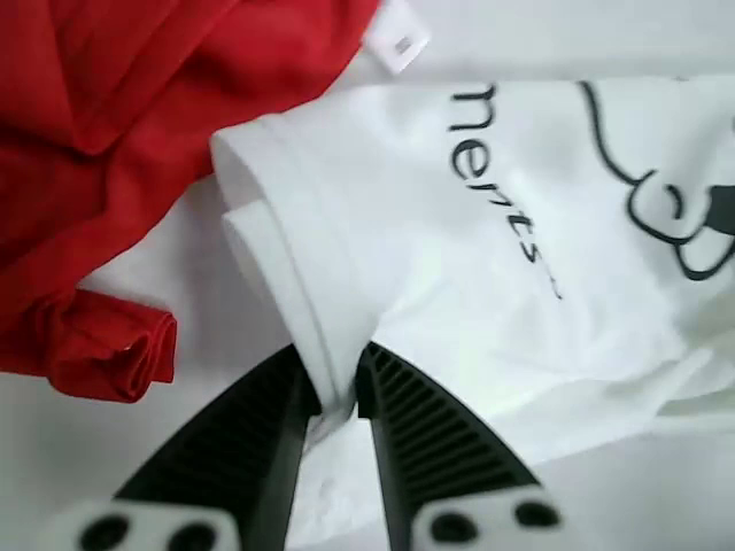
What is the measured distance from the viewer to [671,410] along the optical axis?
0.205 meters

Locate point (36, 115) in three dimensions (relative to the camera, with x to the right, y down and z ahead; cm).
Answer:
(-8.5, -4.2, 13.3)

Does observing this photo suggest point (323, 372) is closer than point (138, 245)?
Yes

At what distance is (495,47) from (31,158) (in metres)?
0.143

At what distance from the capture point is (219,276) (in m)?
0.184

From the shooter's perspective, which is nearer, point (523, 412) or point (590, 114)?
point (590, 114)

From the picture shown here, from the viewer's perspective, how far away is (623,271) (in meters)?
0.179

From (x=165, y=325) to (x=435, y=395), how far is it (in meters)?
0.115

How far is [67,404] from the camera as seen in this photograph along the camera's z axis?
8.22 inches

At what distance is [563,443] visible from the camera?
0.207 meters

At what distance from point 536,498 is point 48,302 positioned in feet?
0.502

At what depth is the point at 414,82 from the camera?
154mm

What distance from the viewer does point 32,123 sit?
0.135m

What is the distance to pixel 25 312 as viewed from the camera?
160 millimetres

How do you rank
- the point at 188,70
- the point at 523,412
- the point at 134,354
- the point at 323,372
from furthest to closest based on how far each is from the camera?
the point at 523,412
the point at 134,354
the point at 188,70
the point at 323,372

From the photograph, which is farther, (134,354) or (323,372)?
(134,354)

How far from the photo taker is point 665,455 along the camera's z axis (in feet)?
0.728

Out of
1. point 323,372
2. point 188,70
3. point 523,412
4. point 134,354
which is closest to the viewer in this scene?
point 323,372

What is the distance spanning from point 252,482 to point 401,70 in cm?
11.9

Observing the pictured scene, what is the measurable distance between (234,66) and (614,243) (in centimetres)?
13.2

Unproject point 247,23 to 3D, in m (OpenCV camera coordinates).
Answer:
(-0.032, -0.067, 0.138)

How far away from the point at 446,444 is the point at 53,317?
13.3 cm

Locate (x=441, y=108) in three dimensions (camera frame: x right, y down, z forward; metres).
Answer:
(0.022, -0.050, 0.153)
